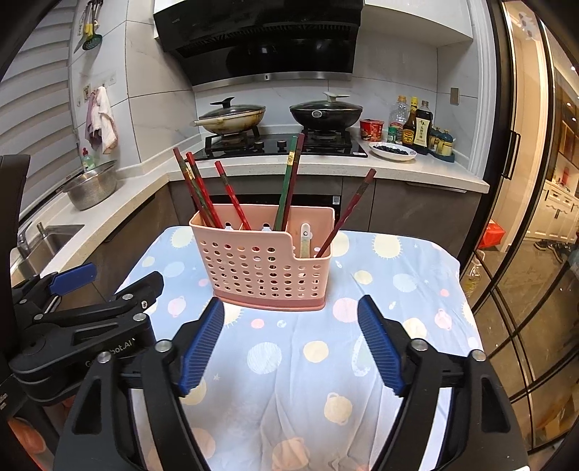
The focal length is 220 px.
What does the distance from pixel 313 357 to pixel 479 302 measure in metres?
0.929

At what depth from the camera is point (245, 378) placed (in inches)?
9.75

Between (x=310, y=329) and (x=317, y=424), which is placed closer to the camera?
(x=317, y=424)

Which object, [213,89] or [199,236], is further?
[213,89]

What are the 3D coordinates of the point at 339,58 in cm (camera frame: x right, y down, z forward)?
(23.8, -90.3, 79.8)

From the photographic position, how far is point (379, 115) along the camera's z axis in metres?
1.050

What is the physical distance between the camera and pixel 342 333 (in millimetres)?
299

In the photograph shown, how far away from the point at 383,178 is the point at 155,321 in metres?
0.757

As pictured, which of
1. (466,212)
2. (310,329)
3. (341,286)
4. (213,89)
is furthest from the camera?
(213,89)

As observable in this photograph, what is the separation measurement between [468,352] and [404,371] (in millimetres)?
319

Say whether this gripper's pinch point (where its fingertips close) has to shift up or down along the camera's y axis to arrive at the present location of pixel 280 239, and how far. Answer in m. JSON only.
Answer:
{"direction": "up", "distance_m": 0.041}

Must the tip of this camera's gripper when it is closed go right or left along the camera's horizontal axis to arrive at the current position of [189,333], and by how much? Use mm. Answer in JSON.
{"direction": "left", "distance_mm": 42}

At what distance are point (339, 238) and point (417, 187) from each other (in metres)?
0.492

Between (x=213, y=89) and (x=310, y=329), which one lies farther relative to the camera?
(x=213, y=89)

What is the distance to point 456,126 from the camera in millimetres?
786

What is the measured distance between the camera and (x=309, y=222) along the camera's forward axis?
0.310 m

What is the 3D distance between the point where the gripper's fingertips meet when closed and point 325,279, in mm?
181

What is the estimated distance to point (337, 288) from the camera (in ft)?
1.206

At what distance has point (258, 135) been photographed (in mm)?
1065

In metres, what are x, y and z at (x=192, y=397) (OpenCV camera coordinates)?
(-0.126, 0.199, 0.218)

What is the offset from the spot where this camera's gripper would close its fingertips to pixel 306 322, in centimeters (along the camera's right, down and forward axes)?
(2.2, 8.1, 18.8)

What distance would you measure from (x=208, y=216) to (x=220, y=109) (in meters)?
0.817

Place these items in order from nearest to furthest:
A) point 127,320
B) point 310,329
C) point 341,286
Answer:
point 127,320
point 310,329
point 341,286

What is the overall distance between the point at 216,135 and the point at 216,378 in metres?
1.008

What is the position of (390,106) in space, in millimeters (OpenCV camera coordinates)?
(564, -776, 1005)

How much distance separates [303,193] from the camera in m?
0.793

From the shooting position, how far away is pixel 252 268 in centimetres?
29.1
